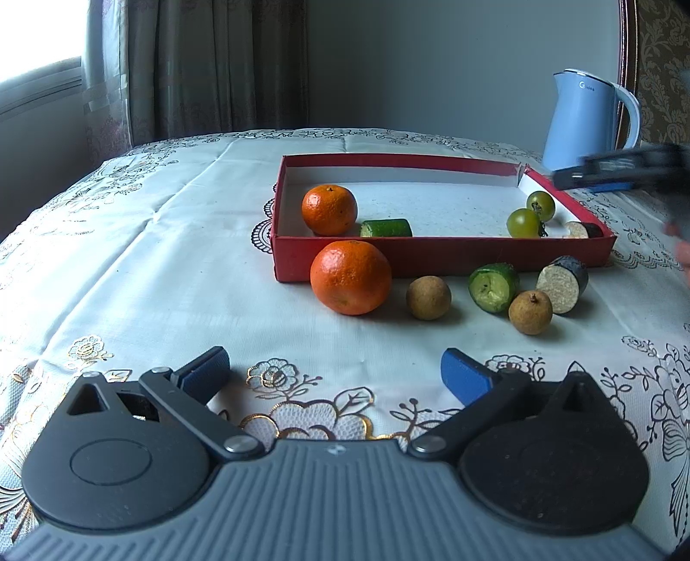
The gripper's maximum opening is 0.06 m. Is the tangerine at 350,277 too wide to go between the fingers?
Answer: nope
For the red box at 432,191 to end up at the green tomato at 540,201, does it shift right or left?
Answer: right
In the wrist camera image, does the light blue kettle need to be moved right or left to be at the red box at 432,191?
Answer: left
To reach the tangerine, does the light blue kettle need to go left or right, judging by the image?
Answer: left
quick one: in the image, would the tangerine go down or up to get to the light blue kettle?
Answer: up
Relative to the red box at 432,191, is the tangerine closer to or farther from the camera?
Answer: closer
